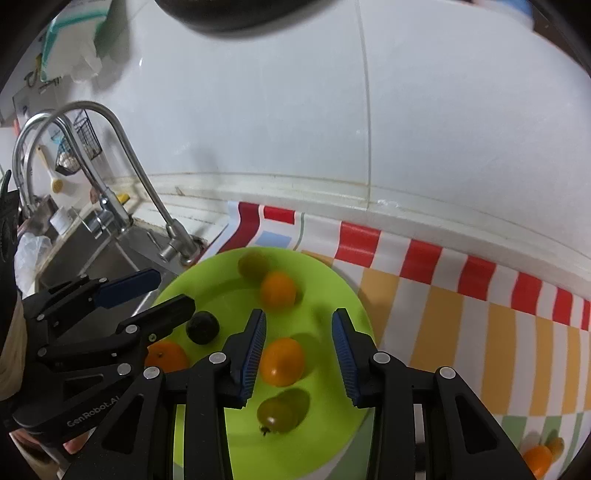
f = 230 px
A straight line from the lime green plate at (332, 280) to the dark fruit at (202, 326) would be 11.8 cm long.
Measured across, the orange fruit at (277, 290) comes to 3.3 cm.
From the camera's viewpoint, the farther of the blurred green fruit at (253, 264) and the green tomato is the blurred green fruit.
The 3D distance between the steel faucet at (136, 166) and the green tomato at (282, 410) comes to 26.6 cm.
